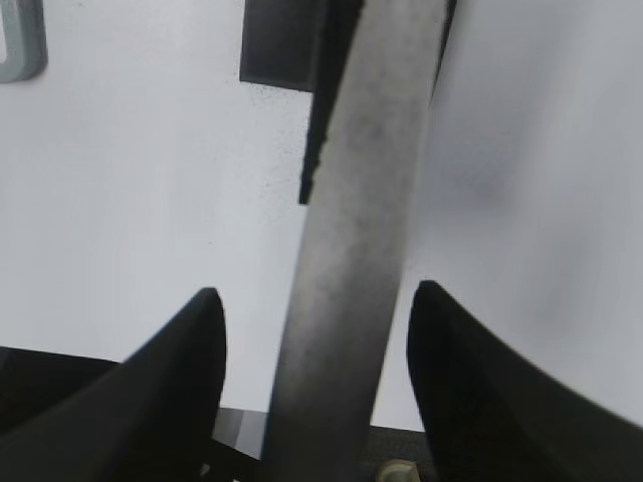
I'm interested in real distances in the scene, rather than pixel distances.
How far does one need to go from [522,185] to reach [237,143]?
5.07 inches

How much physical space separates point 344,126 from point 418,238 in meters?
0.172

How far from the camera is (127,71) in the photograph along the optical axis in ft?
0.660

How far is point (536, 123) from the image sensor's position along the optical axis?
0.690 ft

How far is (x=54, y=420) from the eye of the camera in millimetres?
68

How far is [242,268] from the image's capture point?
244 mm

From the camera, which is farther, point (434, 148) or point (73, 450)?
point (434, 148)

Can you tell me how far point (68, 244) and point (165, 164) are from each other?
0.066 metres

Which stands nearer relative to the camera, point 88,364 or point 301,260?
point 301,260

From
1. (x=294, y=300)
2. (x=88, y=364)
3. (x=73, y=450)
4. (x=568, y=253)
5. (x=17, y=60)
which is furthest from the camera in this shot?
(x=88, y=364)

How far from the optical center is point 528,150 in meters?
0.216

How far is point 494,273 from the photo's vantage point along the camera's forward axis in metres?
0.244

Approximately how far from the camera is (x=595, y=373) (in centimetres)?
27.3

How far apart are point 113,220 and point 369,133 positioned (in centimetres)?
19.4

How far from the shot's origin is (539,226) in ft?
0.763

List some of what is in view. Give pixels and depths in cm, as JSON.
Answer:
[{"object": "handle", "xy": [352, 252], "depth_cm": 7.4}]

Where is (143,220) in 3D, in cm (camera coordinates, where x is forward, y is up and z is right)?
(23.2, 0.1, -8.4)

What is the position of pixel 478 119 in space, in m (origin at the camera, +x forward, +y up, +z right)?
(0.210, 0.044, 0.066)
